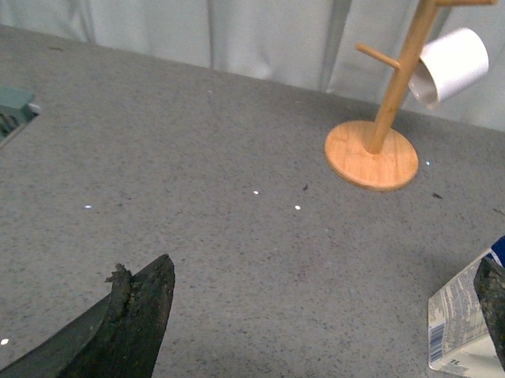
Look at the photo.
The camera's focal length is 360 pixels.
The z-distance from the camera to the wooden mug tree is 49.0 cm.
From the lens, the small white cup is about 38.5 cm away.
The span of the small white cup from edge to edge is 6.2 cm.
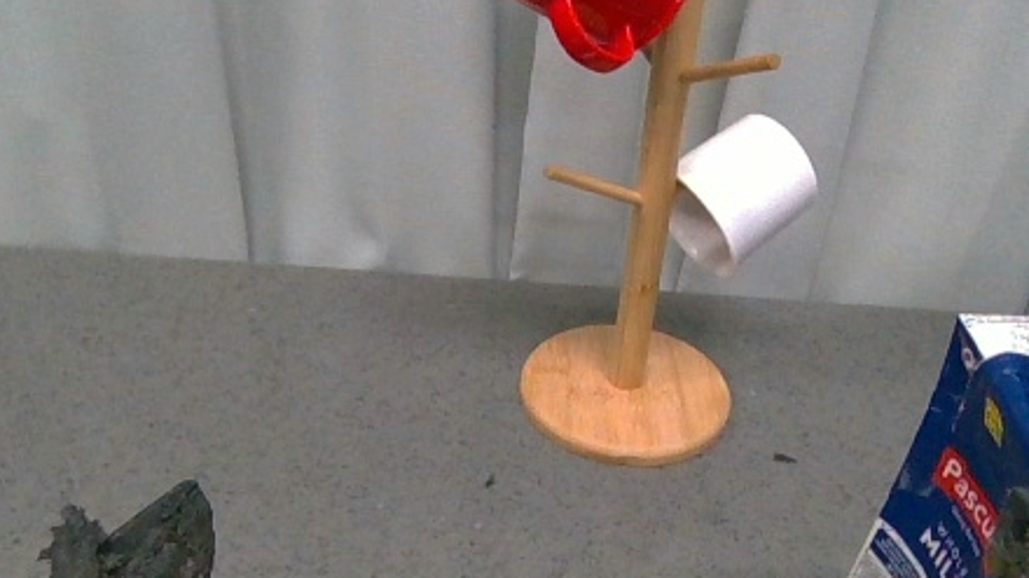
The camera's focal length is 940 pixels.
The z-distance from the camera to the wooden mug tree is 57.8 cm.
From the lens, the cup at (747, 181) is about 50.2 cm away.
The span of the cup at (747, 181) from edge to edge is 6.2 cm.
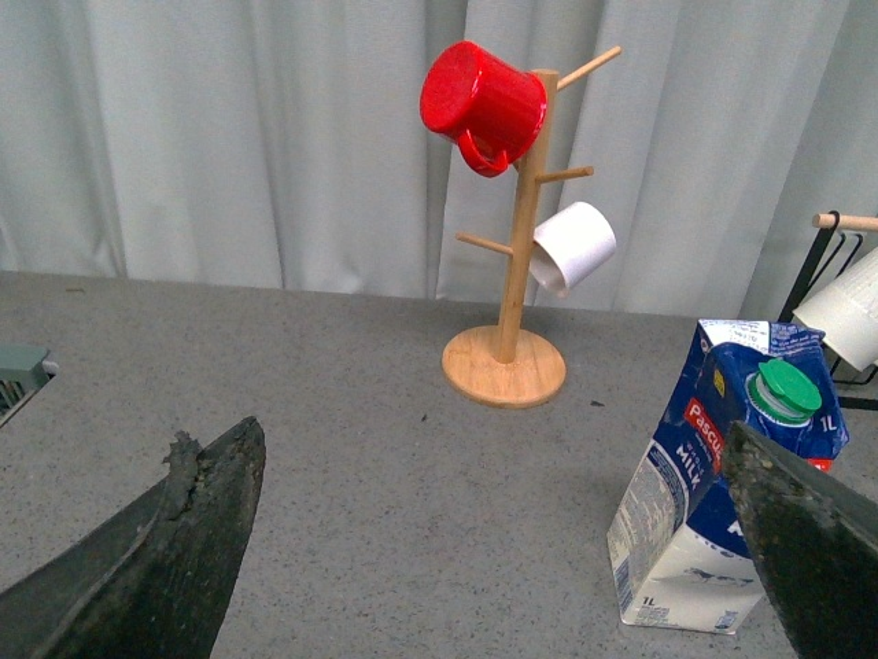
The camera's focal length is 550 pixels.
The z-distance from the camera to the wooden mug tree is 57.6 cm.
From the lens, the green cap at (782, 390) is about 25.8 cm away.
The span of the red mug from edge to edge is 9.2 cm.
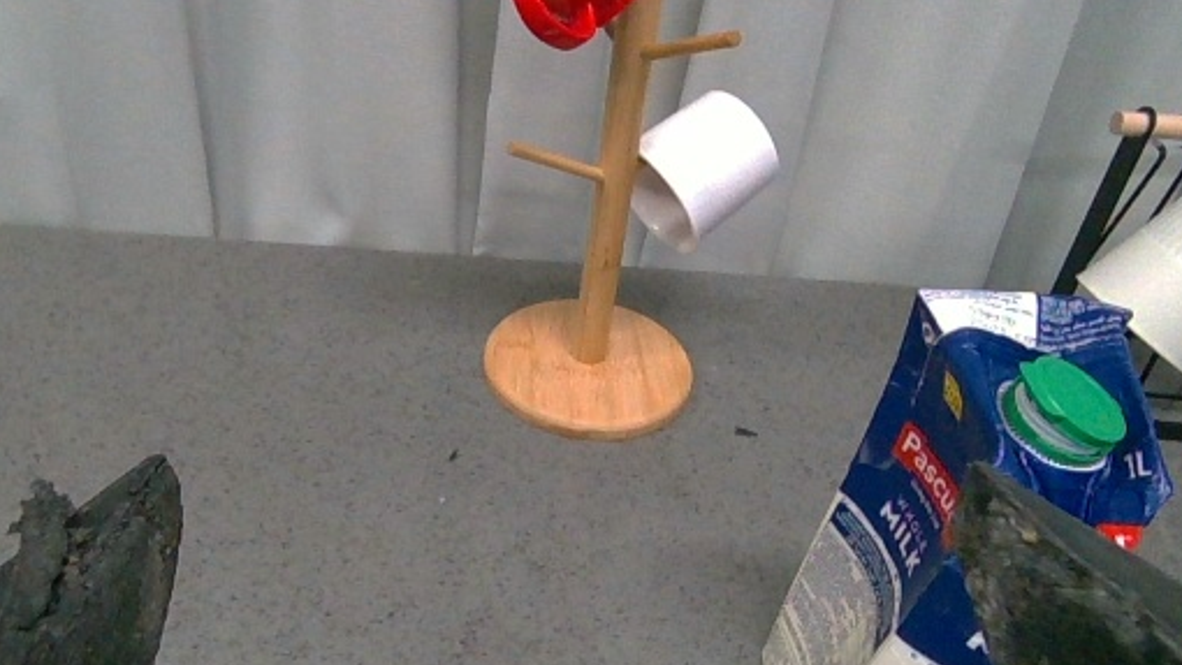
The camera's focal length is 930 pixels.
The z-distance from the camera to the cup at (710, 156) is 50.2 cm.
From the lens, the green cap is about 25.6 cm away.
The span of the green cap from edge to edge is 3.2 cm.
